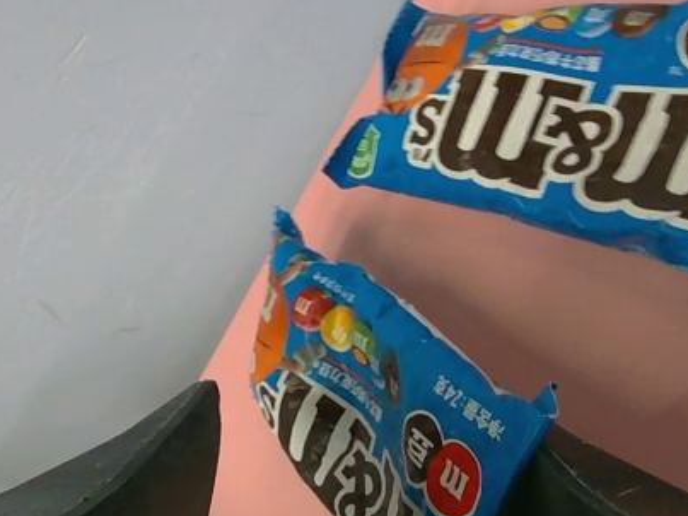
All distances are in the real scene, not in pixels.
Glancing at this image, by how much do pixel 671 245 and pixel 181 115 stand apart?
703mm

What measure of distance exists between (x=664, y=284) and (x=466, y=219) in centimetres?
5.7

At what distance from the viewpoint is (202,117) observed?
2.540 feet

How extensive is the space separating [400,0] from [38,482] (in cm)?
81.2

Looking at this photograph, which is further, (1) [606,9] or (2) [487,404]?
(1) [606,9]

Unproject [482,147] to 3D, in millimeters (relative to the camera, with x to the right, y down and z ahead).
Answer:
(32, -25, 156)

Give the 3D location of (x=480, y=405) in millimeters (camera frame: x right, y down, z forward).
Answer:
(22, 24, 105)

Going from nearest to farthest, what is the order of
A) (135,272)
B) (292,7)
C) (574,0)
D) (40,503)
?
(40,503) < (574,0) < (292,7) < (135,272)

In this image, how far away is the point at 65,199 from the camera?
2.449ft

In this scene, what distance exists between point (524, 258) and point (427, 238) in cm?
3.4

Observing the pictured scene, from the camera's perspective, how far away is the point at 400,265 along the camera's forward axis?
0.192 meters

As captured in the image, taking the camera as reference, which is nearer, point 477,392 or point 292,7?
point 477,392

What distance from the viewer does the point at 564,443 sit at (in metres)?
0.101

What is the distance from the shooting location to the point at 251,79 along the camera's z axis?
0.780 m

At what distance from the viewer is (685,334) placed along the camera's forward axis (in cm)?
12.7

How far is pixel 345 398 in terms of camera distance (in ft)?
0.461

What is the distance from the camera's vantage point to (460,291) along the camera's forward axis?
17.3 cm

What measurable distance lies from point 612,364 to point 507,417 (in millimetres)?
45

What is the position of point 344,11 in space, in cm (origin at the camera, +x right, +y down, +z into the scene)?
(0.0, -28.2, 79.3)

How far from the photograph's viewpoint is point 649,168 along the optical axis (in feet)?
0.421

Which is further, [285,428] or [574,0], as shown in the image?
[574,0]

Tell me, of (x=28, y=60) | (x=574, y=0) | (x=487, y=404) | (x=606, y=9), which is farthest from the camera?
(x=28, y=60)

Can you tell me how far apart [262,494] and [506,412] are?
0.113m
